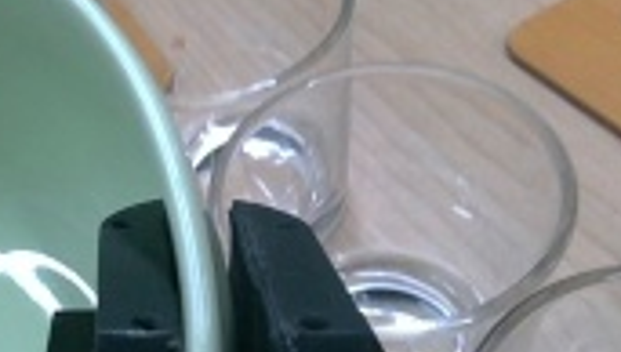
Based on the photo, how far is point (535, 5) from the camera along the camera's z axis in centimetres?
33.3

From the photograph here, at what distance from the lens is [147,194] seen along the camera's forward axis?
12.3 centimetres

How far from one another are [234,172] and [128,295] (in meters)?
0.11

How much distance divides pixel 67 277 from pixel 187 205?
0.302 ft

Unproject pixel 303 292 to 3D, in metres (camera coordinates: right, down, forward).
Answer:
(-0.001, 0.012, 0.083)

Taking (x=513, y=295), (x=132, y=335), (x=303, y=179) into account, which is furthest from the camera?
(x=303, y=179)

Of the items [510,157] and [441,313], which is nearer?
[510,157]

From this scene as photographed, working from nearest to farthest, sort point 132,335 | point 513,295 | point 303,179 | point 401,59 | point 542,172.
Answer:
1. point 132,335
2. point 513,295
3. point 542,172
4. point 303,179
5. point 401,59

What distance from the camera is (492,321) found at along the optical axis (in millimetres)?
156

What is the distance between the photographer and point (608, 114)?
0.949ft

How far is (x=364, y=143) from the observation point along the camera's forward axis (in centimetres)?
28.3

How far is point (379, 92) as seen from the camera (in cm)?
20.5

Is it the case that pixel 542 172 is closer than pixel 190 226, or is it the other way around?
pixel 190 226

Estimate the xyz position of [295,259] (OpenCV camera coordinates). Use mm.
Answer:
(-2, 9, 90)

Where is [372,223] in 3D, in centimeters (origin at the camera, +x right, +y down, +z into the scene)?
(1.8, 1.5, 26.2)

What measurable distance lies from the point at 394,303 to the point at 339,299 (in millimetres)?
158

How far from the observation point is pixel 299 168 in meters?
0.23

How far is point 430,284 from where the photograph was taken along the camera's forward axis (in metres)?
0.24

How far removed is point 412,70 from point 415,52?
129 mm

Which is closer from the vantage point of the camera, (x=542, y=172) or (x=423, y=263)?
(x=542, y=172)

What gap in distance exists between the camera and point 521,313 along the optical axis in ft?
0.50

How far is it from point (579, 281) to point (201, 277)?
3.70 inches

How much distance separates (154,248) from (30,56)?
2.33 inches
